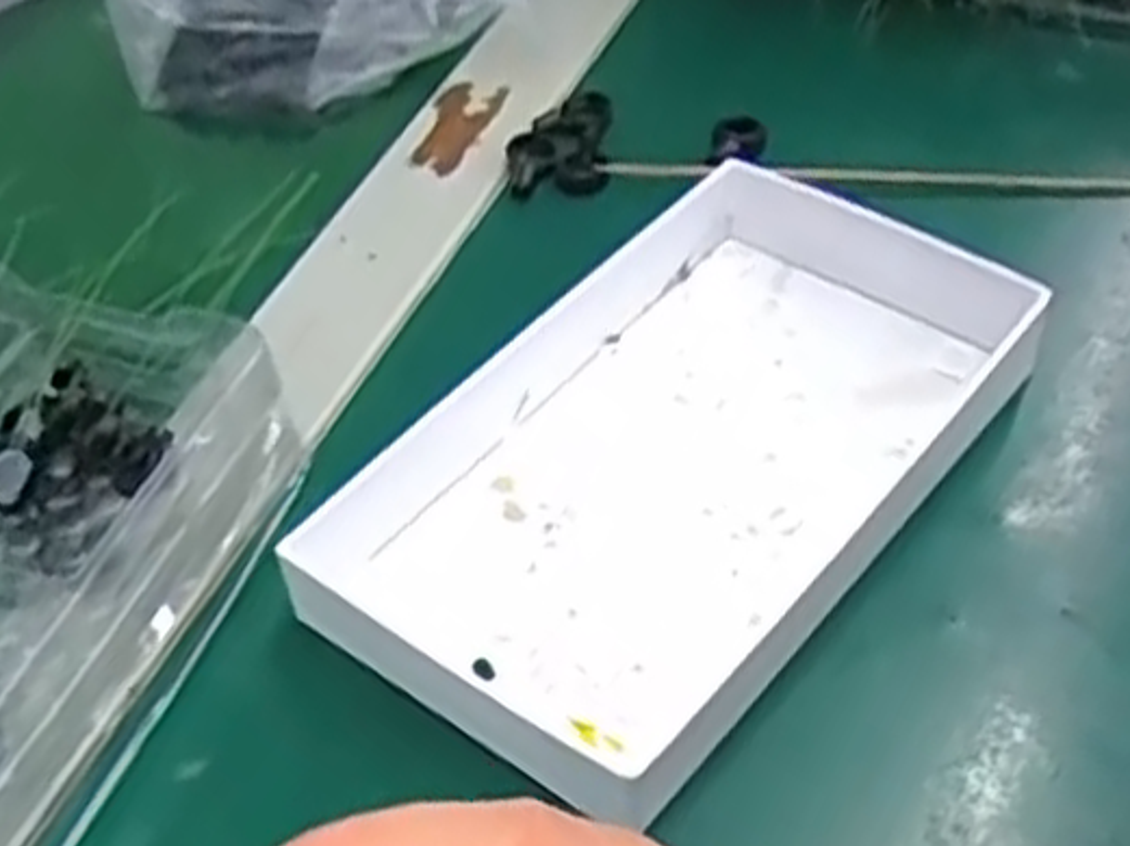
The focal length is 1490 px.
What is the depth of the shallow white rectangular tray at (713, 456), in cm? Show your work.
Edges: (868, 209), (442, 718)
Actual span ≈ 16.2 cm
Span in pixels = √((868 − 442)² + (718 − 209)²) = 664 px
Distance = focal length × actual span / span in pixels = 1490 × 16.2 / 664 = 36.4 cm
